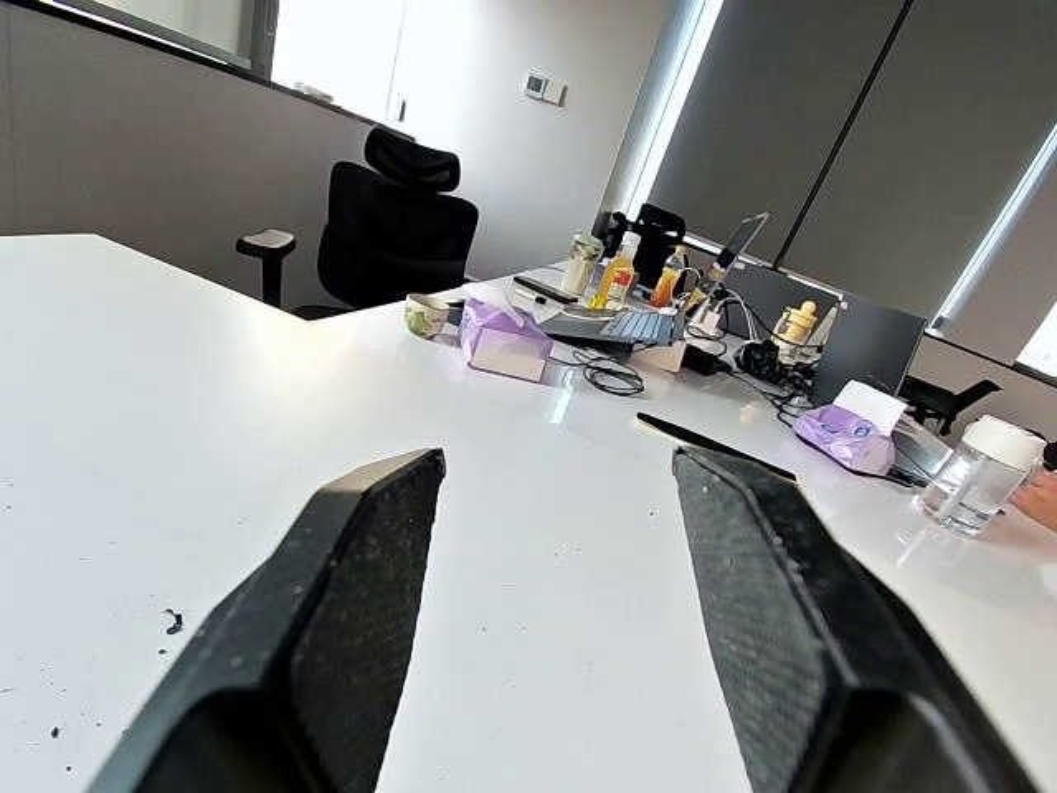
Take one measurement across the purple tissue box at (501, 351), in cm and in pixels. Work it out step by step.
Physical size ≈ 6.7 cm
Opposite edges: (497, 372), (510, 317)
Apparent size = √((510 - 497)² + (372 - 317)²) = 57 px
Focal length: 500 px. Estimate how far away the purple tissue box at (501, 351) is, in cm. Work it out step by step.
Depth = focal length · physical size / apparent size = 500 · 6.7 / 57 = 58.8 cm
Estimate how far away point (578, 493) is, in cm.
42.6
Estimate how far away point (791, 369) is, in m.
1.125
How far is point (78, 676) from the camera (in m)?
0.182
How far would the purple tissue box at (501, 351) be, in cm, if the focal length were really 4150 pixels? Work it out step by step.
Depth = focal length · physical size / apparent size = 4150 · 6.7 / 57 = 487.8 cm
